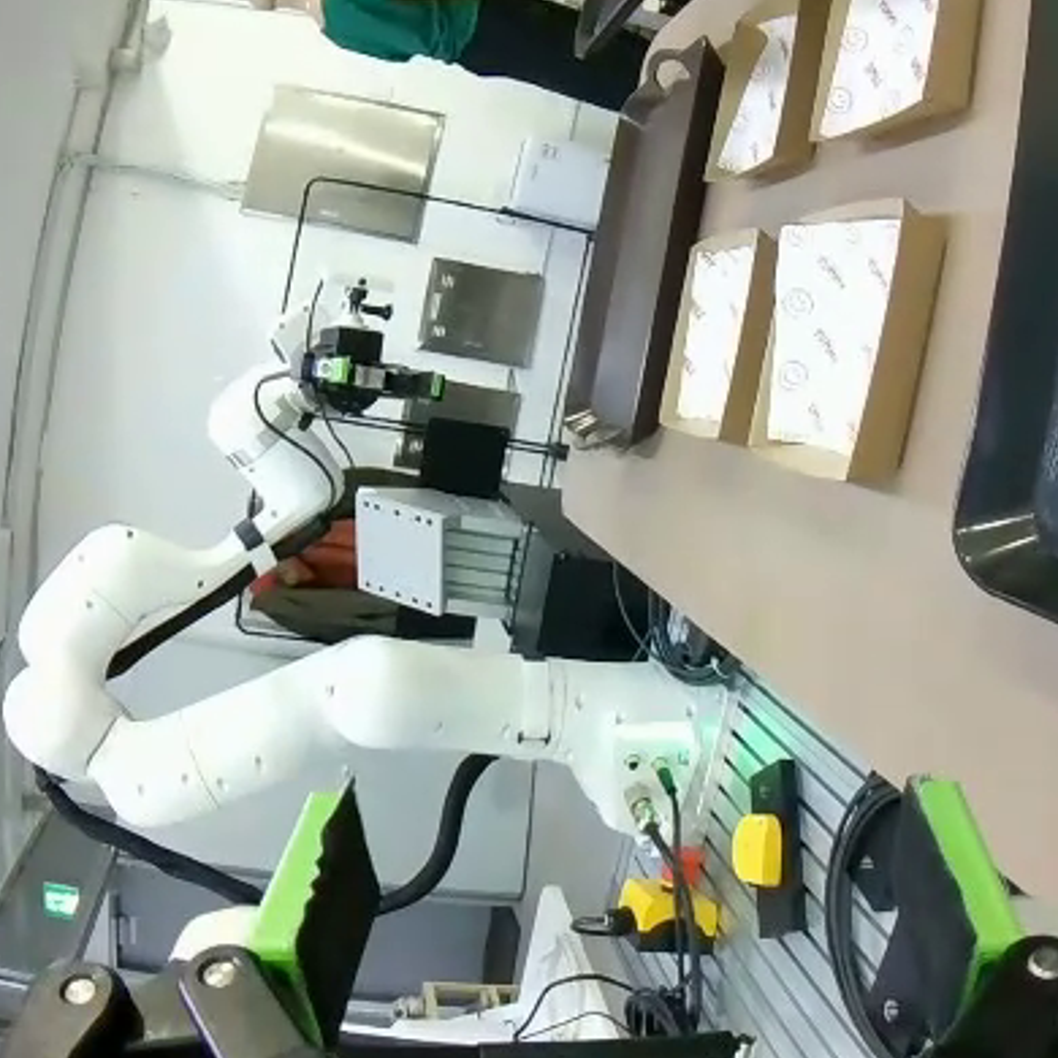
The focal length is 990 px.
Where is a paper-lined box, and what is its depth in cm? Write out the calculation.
Pixel: (731, 340)
Opposite edges: (703, 434), (741, 232)
Size in pixels = √((741 − 703)² + (434 − 232)²) = 206 px
True size ≈ 14.8 cm
Distance = focal length × true size ÷ size in pixels = 990 × 14.8 ÷ 206 = 71.1 cm
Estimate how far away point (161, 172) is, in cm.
381.4
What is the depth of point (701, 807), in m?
0.97
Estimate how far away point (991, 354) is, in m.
0.37
